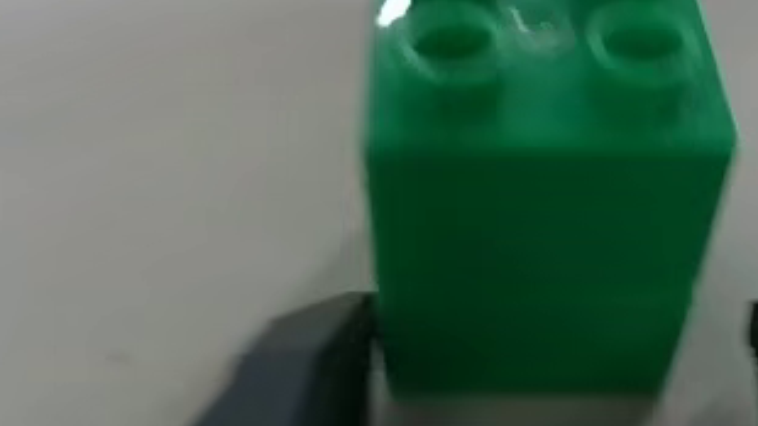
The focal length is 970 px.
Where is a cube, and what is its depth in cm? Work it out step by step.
Position in the image: (546, 170)
Edges: (364, 154), (731, 158)
Size in pixels = √((731 − 364)² + (158 − 154)²) = 367 px
True size ≈ 3.1 cm
Distance = focal length × true size ÷ size in pixels = 970 × 3.1 ÷ 367 = 8.2 cm
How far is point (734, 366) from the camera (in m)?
0.11
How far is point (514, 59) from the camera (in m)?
0.09
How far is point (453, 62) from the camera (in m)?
0.09
